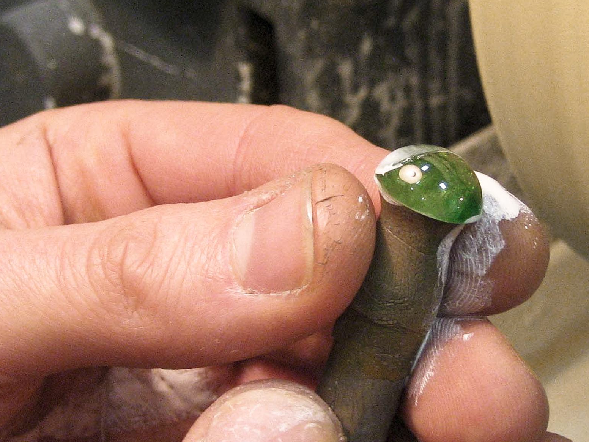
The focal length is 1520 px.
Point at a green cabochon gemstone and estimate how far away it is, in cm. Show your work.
Location: (432, 182)
Edge pixels: (382, 162), (483, 204)
Size in pixels = √((483 − 382)² + (204 − 162)²) = 109 px
Physical size ≈ 1.3 cm
Depth = focal length × physical size / size in pixels = 1520 × 1.3 / 109 = 18.1 cm
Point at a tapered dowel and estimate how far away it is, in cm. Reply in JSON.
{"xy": [394, 301], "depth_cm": 19.3}
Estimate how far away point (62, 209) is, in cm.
23.3
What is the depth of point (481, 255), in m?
0.204
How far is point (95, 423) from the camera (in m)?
0.244
